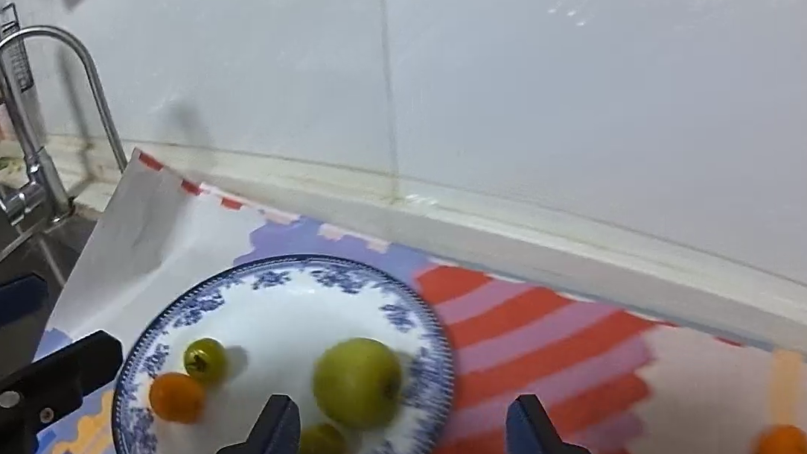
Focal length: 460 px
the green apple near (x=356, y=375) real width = 4.6 cm
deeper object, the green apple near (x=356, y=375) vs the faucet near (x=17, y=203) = the faucet
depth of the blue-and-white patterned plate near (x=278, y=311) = 31.5 cm
